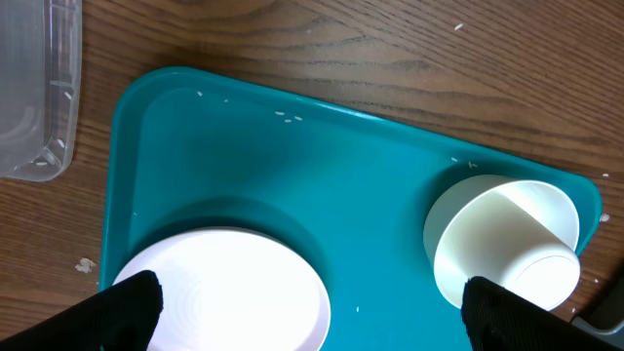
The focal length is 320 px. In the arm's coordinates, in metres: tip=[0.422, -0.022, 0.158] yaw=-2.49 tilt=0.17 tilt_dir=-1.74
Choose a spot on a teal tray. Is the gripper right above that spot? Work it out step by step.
Teal tray: at (330, 180)
Going straight down, the gripper lands at: (286, 150)
Gap right in the image ≈ 0.035 m
Gap up in the image ≈ -0.027 m
Image right, in the arm's axes = (cos(yaw), sin(yaw)) = (cos(-2.49), sin(-2.49)) = (-0.795, -0.606)
Image up, in the arm's axes = (-sin(yaw), cos(yaw)) = (0.606, -0.795)
Move = gap right × image right + gap up × image up = 0.035 × (-0.795, -0.606) + (-0.027) × (0.606, -0.795) = (-0.044, 0.000) m
Goal = tip + move = (0.422, -0.022) + (-0.044, 0.000) = (0.378, -0.022) m
Distance to move = √((-0.044)² + 0.000²) = 0.044 m
Lined up (within 0.02 m)? 0.044 ≥ 0.02, so no
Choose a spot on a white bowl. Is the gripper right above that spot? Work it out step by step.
White bowl: at (501, 229)
Going straight down, the gripper lands at: (286, 150)
Gap right in the image ≈ 0.146 m
Gap up in the image ≈ -0.043 m
Image right, in the arm's axes = (cos(yaw), sin(yaw)) = (cos(-2.49), sin(-2.49)) = (-0.795, -0.606)
Image up, in the arm's axes = (-sin(yaw), cos(yaw)) = (0.606, -0.795)
Move = gap right × image right + gap up × image up = 0.146 × (-0.795, -0.606) + (-0.043) × (0.606, -0.795) = (-0.142, -0.054) m
Goal = tip + move = (0.422, -0.022) + (-0.142, -0.054) = (0.280, -0.076) m
Distance to move = √((-0.142)² + (-0.054)²) = 0.152 m
Lined up (within 0.02 m)? 0.152 ≥ 0.02, so no
